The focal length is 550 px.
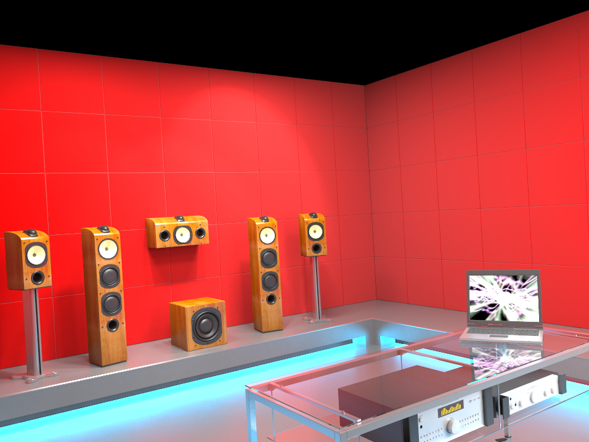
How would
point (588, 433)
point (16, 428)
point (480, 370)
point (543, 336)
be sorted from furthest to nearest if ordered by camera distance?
point (16, 428) → point (588, 433) → point (543, 336) → point (480, 370)

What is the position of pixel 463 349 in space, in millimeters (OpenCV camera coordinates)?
(715, 546, 2322)

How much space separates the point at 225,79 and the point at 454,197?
2.53m

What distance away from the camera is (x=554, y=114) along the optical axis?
14.8 feet

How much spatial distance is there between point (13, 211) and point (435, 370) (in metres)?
3.55

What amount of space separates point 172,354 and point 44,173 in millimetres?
1777

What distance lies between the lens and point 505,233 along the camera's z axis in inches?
195

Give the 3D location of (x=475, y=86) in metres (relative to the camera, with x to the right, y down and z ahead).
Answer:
(1.70, -1.26, 5.11)

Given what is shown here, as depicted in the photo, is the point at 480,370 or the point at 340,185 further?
the point at 340,185

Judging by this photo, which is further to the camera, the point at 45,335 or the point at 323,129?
the point at 323,129

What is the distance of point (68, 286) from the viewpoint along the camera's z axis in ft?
14.7

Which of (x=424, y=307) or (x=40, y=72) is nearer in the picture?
(x=40, y=72)

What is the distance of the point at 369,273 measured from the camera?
6338mm

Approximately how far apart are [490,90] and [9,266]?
4245 mm

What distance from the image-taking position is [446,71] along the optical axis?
537 centimetres

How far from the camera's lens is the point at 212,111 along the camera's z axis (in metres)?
5.24

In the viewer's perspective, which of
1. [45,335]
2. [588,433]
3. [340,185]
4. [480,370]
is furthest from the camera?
[340,185]

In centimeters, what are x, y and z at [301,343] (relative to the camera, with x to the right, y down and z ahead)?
(6, 107, 481)

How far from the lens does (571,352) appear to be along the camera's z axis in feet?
7.42

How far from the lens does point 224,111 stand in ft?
17.4

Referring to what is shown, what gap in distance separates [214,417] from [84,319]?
1.60 m

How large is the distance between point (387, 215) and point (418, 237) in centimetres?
50

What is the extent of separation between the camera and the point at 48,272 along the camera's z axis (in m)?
3.91
